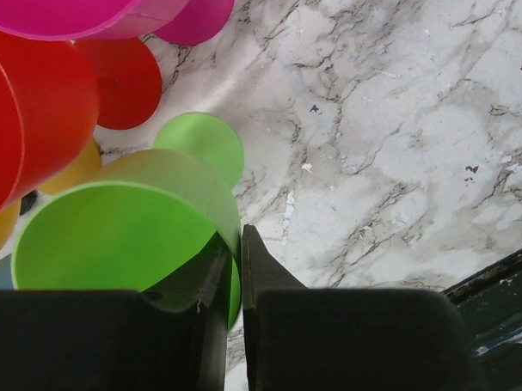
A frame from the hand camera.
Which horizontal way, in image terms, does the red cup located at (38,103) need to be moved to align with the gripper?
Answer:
right
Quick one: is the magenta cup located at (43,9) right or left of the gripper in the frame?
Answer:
left
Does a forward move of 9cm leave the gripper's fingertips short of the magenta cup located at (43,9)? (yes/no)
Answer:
no
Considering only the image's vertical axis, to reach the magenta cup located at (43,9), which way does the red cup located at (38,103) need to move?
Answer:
up
